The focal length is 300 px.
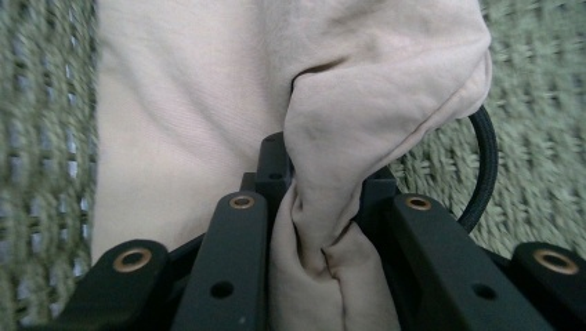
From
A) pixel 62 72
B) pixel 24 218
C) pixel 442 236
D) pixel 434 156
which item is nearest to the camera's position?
pixel 442 236

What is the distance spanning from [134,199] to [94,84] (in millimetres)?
53

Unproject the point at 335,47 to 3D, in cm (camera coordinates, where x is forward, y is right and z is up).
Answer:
(8.4, 1.2, 3.3)

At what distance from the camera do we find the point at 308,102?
3.11 inches

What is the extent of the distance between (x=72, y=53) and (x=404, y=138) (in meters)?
0.13

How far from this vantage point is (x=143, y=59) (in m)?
0.14

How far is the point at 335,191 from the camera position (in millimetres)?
76

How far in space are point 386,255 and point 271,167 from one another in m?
0.04

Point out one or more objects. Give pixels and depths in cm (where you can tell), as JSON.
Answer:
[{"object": "beige cloth", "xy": [358, 83], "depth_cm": 7.5}, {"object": "black cable", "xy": [488, 159]}]

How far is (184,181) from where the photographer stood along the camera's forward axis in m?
0.12

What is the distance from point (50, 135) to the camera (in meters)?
0.10

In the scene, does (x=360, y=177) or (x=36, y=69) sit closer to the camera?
(x=360, y=177)

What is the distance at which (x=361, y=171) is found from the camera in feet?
0.25

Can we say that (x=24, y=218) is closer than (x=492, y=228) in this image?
Yes

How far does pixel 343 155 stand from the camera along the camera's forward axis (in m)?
0.08

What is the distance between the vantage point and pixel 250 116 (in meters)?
0.12

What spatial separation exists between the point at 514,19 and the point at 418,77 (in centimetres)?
10.0

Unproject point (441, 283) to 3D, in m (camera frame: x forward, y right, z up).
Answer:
(0.052, 0.026, -0.021)
